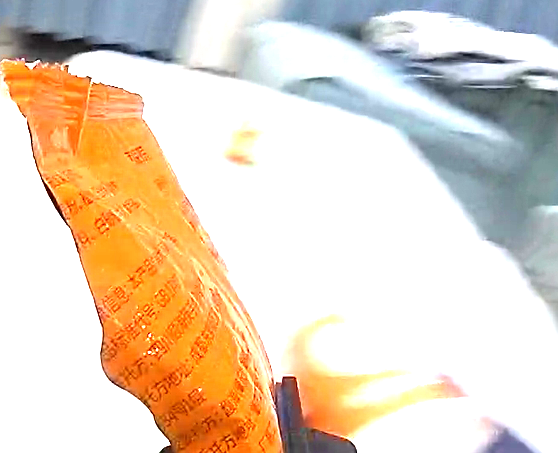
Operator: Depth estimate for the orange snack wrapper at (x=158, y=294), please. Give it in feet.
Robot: 0.2 ft
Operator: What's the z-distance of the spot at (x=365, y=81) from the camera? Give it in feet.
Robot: 4.4 ft
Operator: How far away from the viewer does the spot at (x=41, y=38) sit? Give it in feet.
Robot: 6.8 ft
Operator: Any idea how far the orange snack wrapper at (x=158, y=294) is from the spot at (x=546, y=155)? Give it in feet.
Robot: 4.7 ft
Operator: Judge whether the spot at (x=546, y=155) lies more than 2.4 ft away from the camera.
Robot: yes
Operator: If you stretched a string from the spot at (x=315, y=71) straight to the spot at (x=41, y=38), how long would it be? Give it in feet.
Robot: 4.9 ft
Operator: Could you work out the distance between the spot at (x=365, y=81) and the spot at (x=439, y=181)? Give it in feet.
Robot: 1.1 ft
